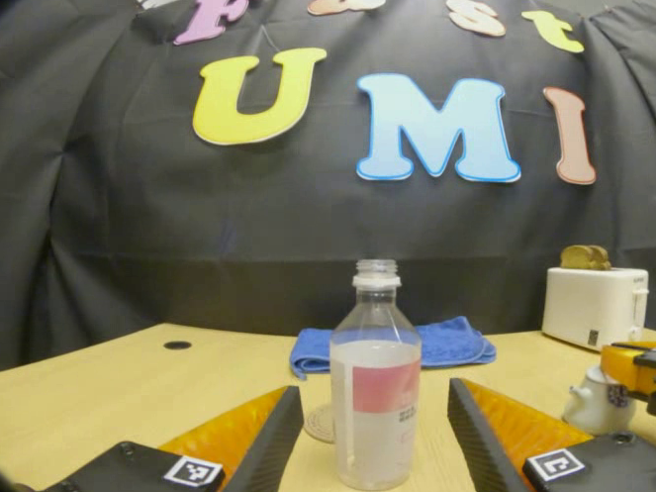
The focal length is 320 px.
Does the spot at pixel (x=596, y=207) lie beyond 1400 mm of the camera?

No

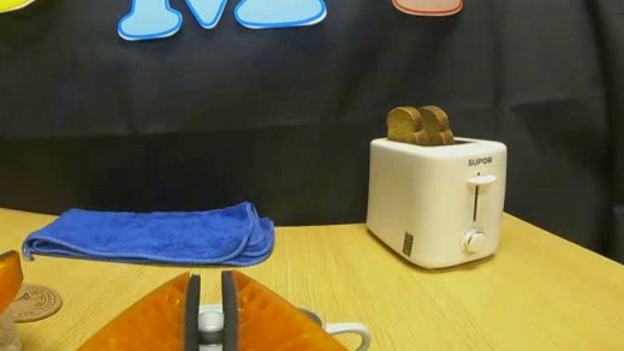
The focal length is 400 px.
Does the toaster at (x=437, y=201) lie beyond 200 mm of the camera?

Yes

